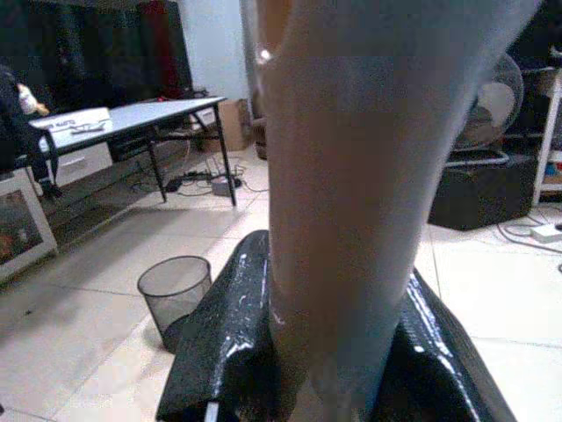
Checking: how far is the broom handle at column 351, row 176 from my camera right now? Report lengths in centimetres.
Answer:
6.0 centimeters.
Distance from camera: which is greater, the spot at column 25, row 145 or the spot at column 88, row 126?
Answer:
The spot at column 88, row 126.
Need to know the nearer one: the spot at column 521, row 232 or the spot at column 48, row 137.
Answer:
The spot at column 48, row 137.
Compute the depth of the spot at column 378, row 206 in camera coordinates. Report lengths in centimetres.
Answer:
6.3 centimeters.
Would the spot at column 372, row 52 be more than 2.4 centimeters from the camera in this shot?
Answer:
Yep.
At what distance from the camera does the spot at column 529, row 239 appear? Report lengths in centimetres.
Answer:
144.9 centimeters.
